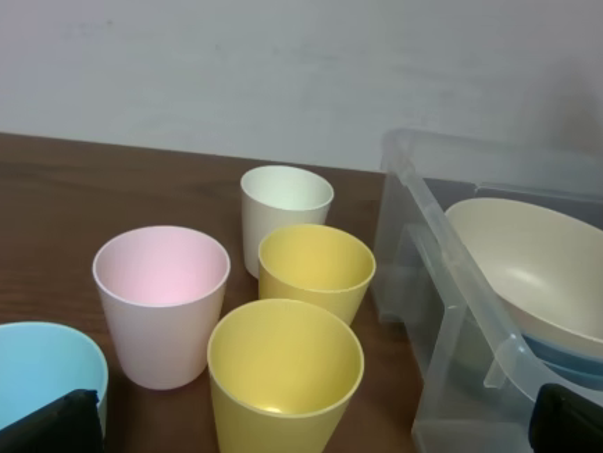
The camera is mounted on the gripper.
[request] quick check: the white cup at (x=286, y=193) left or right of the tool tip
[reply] With the gripper as reference, the white cup at (x=286, y=193) sits to the left.
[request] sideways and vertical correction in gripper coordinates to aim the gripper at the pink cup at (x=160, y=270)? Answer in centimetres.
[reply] The in-plane displacement from the gripper axis to the pink cup at (x=160, y=270) amounts to 9.6 cm left and 6.9 cm down.
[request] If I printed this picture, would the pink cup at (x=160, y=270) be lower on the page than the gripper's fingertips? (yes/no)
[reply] No.
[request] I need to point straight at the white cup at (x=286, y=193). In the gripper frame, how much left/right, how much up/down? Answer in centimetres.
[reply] To line the gripper up with the white cup at (x=286, y=193) in its own frame, it should move 1.8 cm left and 5.5 cm down.
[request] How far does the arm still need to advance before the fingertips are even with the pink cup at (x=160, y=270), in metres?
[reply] Along the tool axis, the pink cup at (x=160, y=270) sits beyond the tool tip by 0.189 m.
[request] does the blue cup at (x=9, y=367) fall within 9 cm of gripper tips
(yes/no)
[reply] no
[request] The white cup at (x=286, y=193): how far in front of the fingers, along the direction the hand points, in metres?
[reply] The forward offset of the white cup at (x=286, y=193) from the gripper's fingertips along the gripper's axis is 0.301 m.
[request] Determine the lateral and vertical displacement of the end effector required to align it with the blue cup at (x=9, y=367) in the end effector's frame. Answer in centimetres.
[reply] In the gripper's frame, pointing the fingers straight at the blue cup at (x=9, y=367) calls for a shift of 13.9 cm left and 6.8 cm down.
